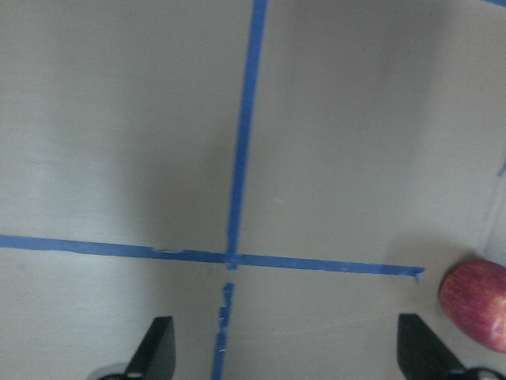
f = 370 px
the maroon apple offset left or right: 7.0 inches right
distance camera to the maroon apple: 12.7 inches
